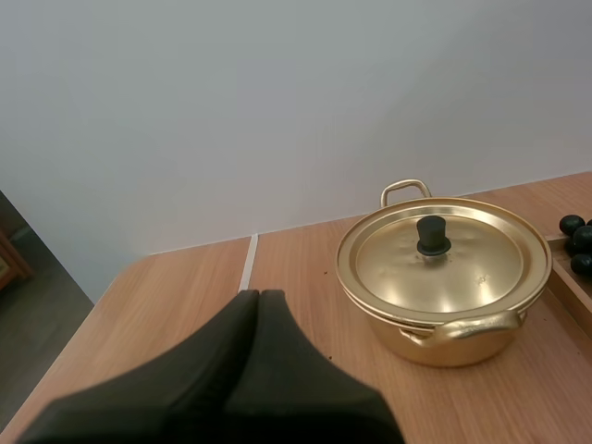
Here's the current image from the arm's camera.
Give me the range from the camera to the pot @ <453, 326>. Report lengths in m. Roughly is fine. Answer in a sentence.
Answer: The range from the camera to the pot @ <453, 326> is 0.22 m.
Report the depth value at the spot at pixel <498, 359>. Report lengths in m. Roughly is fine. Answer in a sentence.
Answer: The spot at pixel <498, 359> lies at roughly 0.29 m from the camera.
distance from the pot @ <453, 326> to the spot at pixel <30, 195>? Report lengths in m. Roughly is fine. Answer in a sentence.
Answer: The pot @ <453, 326> and the spot at pixel <30, 195> sit about 0.58 m from each other.
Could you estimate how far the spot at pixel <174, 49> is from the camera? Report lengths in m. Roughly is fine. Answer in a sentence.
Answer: In camera coordinates, the spot at pixel <174, 49> has a depth of 0.42 m.
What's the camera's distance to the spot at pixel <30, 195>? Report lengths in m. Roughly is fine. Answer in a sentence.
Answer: The camera is separated from the spot at pixel <30, 195> by 0.52 m.
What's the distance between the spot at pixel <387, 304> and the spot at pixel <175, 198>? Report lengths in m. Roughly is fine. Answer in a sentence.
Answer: The real-world distance between the spot at pixel <387, 304> and the spot at pixel <175, 198> is approximately 0.36 m.
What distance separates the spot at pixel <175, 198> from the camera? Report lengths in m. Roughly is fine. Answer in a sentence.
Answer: The distance between the lens and the spot at pixel <175, 198> is 0.52 m.
